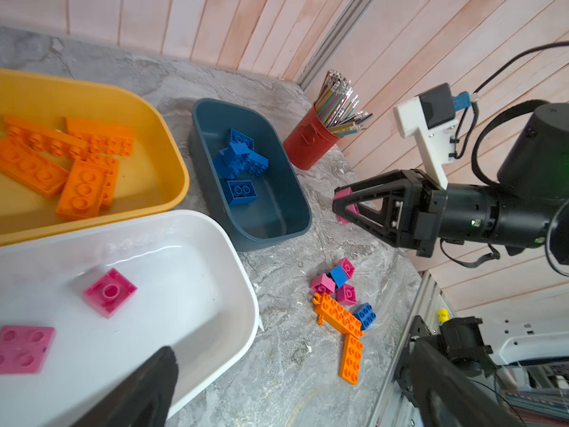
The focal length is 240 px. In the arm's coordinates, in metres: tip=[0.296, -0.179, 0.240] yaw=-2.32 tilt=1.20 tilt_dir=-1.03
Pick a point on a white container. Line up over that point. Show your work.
White container: at (191, 309)
Going straight down, the gripper lands at: (162, 393)
Error right in the image ≈ 0.010 m
Error up in the image ≈ 0.080 m
Image right, in the arm's axes = (cos(yaw), sin(yaw)) = (cos(-2.32), sin(-2.32)) = (-0.681, -0.732)
Image up, in the arm's axes = (-sin(yaw), cos(yaw)) = (0.732, -0.681)
Move = error right * image right + error up * image up = 0.010 * (-0.681, -0.732) + 0.080 * (0.732, -0.681) = (0.052, -0.062) m
New position = tip + move = (0.296, -0.179) + (0.052, -0.062) = (0.348, -0.241) m
Distance to move = sqrt(0.052^2 + (-0.062)^2) = 0.081 m
Lined up to begin with (within 0.02 m)? 0.081 >= 0.02, so no
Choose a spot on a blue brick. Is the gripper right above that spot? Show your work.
Blue brick: at (239, 190)
Going straight down, the gripper lands at: (162, 393)
Error right in the image ≈ 0.038 m
Error up in the image ≈ 0.263 m
Image right, in the arm's axes = (cos(yaw), sin(yaw)) = (cos(-2.32), sin(-2.32)) = (-0.681, -0.732)
Image up, in the arm's axes = (-sin(yaw), cos(yaw)) = (0.732, -0.681)
Move = error right * image right + error up * image up = 0.038 * (-0.681, -0.732) + 0.263 * (0.732, -0.681) = (0.167, -0.207) m
New position = tip + move = (0.296, -0.179) + (0.167, -0.207) = (0.463, -0.386) m
Distance to move = sqrt(0.167^2 + (-0.207)^2) = 0.266 m
Lined up (within 0.02 m)? 0.266 >= 0.02, so no
